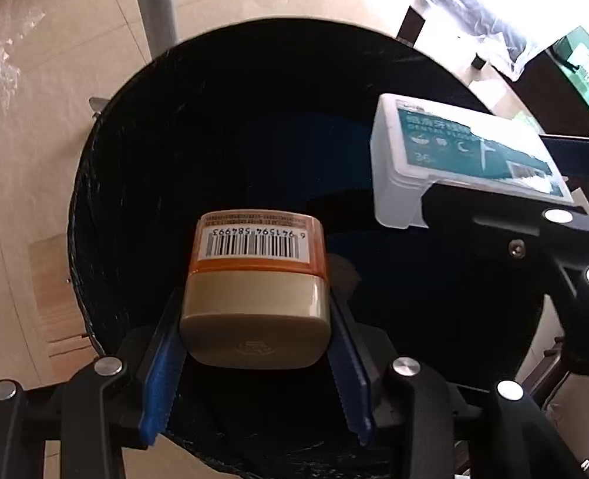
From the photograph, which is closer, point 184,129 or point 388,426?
point 388,426

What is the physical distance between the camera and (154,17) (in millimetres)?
462

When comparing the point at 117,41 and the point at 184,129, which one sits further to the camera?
the point at 117,41

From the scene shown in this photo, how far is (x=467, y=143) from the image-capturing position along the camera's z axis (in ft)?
0.378

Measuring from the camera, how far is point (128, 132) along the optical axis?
0.157 metres

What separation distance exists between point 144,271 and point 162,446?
0.691 metres

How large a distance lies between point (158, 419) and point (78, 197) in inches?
4.07

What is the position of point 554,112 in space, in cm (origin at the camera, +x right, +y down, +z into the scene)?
(48.0, -21.5, 50.4)

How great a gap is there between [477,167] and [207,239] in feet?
0.292

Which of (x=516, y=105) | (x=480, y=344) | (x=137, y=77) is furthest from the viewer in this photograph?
(x=516, y=105)

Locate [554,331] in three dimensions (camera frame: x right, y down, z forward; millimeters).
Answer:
(822, 300, 895)

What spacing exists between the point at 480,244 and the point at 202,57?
0.159 metres

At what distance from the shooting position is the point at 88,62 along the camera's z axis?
0.917 m

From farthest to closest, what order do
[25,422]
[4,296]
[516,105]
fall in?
[516,105]
[4,296]
[25,422]

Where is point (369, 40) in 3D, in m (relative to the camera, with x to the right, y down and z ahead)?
(0.046, -0.113, 0.184)

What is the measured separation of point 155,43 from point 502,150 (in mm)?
594

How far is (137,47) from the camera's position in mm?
949

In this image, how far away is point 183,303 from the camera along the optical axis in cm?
9.6

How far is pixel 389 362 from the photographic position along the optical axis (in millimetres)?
84

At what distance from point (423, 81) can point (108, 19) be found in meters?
1.275

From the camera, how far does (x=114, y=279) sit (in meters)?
0.154

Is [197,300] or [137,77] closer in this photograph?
[197,300]

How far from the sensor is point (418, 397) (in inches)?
2.74
